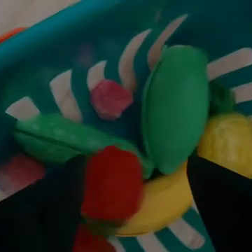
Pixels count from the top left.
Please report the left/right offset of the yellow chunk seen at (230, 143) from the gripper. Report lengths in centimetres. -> 7.1cm to the right
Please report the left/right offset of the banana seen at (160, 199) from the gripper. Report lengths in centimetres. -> 2.0cm to the right
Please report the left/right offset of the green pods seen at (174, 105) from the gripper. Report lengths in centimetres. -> 2.9cm to the right
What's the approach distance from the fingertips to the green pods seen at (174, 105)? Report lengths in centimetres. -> 5.2cm
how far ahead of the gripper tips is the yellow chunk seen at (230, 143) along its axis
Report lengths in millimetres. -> 52mm
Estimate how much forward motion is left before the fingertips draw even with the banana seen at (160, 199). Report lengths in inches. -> 1.3in
